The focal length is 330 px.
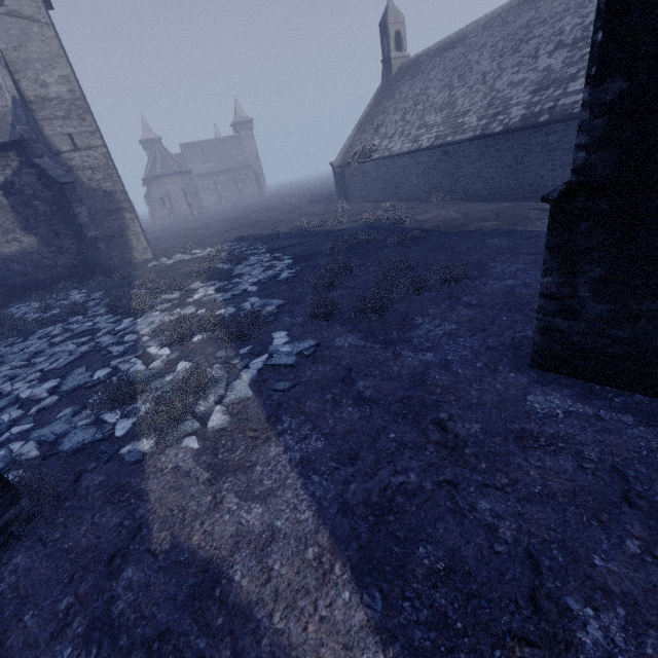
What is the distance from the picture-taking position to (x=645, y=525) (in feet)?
8.42

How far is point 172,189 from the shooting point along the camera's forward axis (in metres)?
54.8

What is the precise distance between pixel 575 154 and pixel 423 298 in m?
4.16

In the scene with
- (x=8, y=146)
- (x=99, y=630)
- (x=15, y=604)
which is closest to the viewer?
(x=99, y=630)

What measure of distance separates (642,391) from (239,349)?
604 centimetres

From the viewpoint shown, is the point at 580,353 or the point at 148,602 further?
the point at 580,353

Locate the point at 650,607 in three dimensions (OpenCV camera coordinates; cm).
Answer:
(210, 182, 215)

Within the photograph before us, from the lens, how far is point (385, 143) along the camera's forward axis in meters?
22.8

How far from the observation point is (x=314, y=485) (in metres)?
3.49

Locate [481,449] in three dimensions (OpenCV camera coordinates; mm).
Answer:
(1615, 1278, 3480)

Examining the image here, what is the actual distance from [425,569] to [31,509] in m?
4.40

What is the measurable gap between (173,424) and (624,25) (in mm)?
6135

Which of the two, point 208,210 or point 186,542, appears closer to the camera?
point 186,542

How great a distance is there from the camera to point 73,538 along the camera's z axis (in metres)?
3.51

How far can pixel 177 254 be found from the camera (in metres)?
19.9

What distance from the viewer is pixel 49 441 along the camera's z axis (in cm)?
507

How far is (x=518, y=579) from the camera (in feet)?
7.95

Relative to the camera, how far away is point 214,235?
2550 cm

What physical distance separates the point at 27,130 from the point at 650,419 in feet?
75.8

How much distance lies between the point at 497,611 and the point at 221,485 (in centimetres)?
280

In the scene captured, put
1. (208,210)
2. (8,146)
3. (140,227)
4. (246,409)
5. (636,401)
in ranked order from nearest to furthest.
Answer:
1. (636,401)
2. (246,409)
3. (8,146)
4. (140,227)
5. (208,210)

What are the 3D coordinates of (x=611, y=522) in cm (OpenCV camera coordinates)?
(226, 155, 263)

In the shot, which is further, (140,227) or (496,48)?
(140,227)
